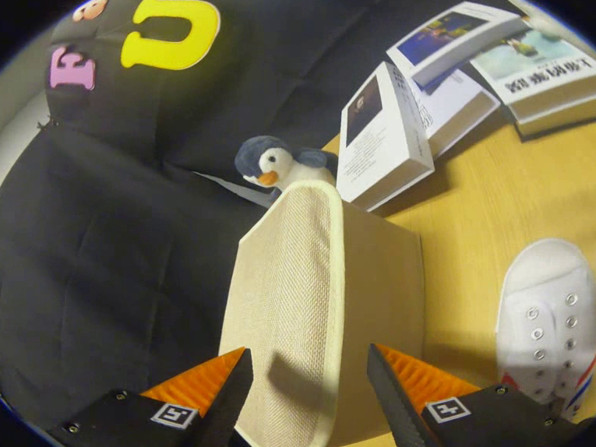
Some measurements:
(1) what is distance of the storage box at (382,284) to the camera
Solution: 0.202 meters
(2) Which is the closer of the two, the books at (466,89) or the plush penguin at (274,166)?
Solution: the books
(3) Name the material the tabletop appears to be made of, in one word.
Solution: Wood
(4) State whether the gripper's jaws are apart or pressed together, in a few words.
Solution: Apart
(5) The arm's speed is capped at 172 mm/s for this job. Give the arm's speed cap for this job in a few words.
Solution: 172 mm/s
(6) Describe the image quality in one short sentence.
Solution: The image is slightly soft and hazy, with dark corners from the wide-angle lens.
